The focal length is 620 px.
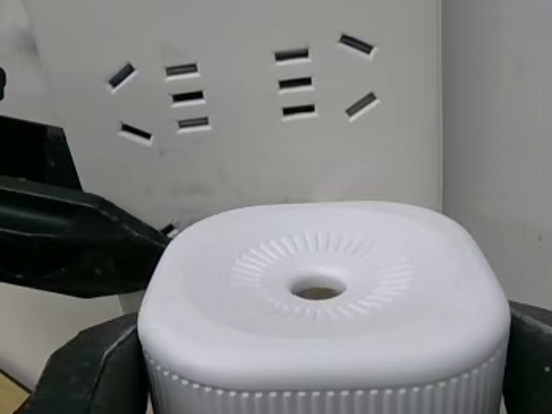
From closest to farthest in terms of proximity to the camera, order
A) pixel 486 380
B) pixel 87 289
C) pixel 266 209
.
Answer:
pixel 486 380
pixel 266 209
pixel 87 289

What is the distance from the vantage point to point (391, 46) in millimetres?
126

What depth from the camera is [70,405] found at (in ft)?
0.228

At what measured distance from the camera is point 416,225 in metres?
0.115

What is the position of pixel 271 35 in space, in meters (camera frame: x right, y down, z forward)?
(-0.001, -0.033, 0.123)

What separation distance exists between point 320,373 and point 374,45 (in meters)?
0.073

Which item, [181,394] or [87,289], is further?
[87,289]

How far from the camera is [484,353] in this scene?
0.081m

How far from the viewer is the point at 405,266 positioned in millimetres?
102

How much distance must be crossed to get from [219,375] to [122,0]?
0.077 meters

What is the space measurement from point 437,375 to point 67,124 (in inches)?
3.86

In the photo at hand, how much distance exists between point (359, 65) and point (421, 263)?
0.045 meters

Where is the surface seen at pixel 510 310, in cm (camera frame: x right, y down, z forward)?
(3.5, 1.5, 9.1)

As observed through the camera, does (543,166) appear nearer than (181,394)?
No

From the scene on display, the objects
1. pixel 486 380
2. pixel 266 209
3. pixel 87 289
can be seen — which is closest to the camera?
pixel 486 380

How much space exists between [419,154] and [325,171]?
0.069ft

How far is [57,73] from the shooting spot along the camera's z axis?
131 mm

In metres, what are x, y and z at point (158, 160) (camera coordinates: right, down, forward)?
(-0.026, -0.010, 0.139)

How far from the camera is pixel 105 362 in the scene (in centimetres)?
7.9

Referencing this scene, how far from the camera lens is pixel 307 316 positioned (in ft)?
0.290

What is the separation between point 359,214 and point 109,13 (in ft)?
0.202

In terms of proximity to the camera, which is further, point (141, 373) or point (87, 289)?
point (87, 289)

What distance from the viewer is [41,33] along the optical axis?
126mm
